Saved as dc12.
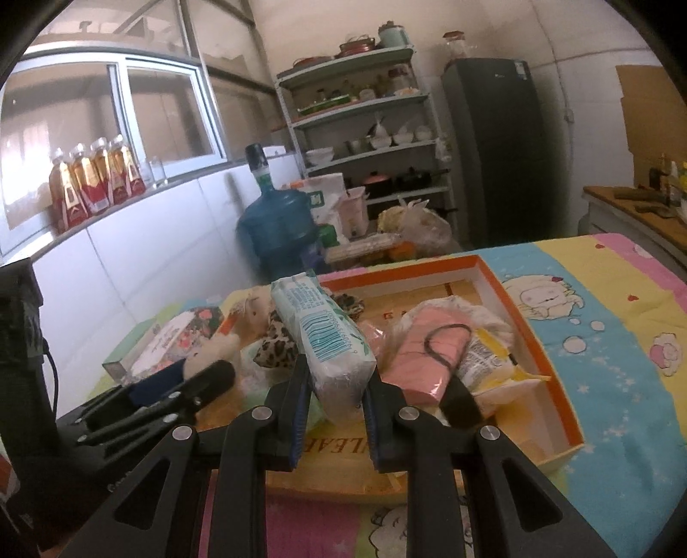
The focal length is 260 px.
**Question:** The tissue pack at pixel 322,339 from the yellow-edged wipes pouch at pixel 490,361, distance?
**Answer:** ~0.107 m

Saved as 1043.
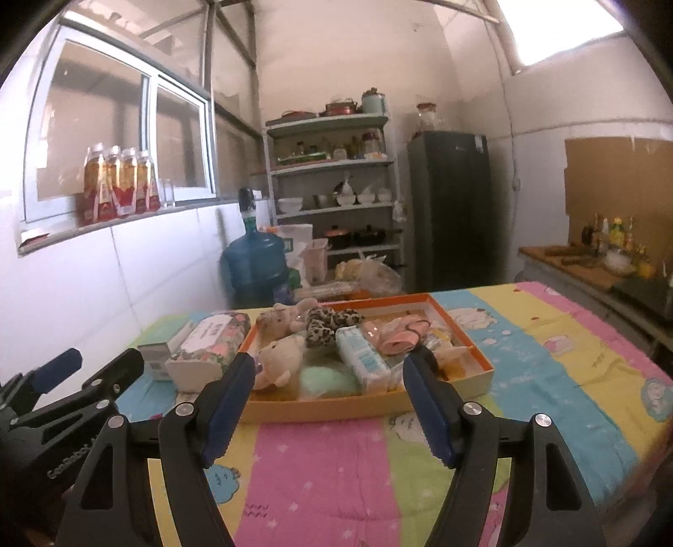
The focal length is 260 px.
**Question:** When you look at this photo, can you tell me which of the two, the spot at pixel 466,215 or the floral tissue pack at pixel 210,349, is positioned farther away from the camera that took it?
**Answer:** The spot at pixel 466,215

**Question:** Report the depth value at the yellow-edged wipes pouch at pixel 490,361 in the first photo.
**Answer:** ~0.141 m

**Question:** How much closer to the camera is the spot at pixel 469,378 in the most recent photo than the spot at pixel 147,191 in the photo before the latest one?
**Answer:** 0.290 m

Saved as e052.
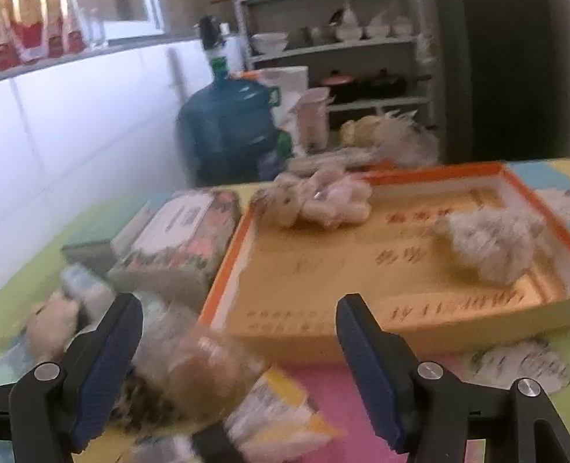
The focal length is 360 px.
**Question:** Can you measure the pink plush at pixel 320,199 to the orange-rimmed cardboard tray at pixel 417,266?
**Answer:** ~0.123 m

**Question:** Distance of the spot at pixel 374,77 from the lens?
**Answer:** ~1.889 m

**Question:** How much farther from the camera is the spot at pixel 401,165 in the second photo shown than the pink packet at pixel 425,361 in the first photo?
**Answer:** 1.893 m

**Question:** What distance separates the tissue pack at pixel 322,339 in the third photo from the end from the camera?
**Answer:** ~0.112 m

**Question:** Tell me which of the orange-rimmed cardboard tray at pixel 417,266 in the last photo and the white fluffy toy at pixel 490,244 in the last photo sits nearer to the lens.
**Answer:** The white fluffy toy

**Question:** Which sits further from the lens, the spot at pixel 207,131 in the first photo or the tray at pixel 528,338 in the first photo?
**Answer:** The spot at pixel 207,131 in the first photo

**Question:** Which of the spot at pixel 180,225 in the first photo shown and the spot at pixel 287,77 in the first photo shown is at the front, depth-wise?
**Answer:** The spot at pixel 180,225 in the first photo shown

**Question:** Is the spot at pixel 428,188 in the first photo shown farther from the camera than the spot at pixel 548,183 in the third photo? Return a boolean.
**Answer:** True

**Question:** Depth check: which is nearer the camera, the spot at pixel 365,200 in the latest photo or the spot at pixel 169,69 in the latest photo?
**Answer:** The spot at pixel 365,200 in the latest photo

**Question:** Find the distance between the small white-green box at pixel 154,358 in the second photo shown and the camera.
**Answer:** ~0.300 m

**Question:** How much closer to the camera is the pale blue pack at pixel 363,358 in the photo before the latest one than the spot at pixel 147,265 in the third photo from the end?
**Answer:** 0.269 m

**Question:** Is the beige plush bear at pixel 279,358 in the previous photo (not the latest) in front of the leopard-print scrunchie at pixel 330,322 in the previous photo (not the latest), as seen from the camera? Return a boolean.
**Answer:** True

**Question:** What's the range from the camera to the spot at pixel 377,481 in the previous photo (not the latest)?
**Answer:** ~0.168 m

